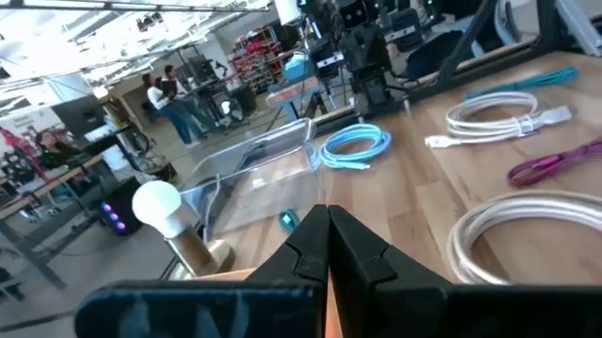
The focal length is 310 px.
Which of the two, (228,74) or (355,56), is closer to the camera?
(355,56)

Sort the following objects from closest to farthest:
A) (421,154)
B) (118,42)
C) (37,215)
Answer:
(421,154), (37,215), (118,42)

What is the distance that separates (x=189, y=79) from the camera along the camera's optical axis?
495.2 cm

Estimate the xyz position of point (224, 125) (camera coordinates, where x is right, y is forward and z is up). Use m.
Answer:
(-1.330, 5.114, 0.791)

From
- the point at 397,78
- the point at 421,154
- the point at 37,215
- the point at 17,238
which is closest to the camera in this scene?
the point at 421,154

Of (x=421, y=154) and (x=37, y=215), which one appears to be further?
(x=37, y=215)

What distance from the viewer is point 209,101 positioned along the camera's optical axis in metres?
5.03

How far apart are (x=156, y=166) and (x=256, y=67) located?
2.27 m

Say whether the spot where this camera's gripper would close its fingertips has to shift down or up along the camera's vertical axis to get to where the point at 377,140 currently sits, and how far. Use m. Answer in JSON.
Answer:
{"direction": "up", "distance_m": 0.078}

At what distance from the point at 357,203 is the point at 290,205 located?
5.19 inches

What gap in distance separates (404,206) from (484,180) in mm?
100

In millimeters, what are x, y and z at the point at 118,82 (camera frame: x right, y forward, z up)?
(-2834, 4614, 1381)

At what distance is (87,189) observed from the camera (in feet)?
11.52

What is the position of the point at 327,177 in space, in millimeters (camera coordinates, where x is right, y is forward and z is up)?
(44, 556, -10)

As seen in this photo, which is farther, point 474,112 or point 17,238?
point 17,238

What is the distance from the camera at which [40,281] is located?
299.8 cm

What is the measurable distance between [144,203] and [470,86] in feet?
2.22

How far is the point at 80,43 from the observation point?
443.9 cm

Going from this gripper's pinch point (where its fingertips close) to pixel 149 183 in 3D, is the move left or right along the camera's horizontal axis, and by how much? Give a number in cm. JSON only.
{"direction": "left", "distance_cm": 21.6}

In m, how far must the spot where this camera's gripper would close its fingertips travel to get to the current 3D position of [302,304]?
0.08

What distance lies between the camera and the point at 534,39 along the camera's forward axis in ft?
2.19

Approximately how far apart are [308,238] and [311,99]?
199.9cm

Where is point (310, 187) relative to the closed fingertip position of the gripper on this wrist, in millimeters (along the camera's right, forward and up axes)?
(3, 441, -8)

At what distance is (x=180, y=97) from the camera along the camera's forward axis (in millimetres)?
4923

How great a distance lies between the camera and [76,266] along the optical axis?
3174mm

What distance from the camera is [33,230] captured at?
2.98m

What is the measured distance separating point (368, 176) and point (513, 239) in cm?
24.0
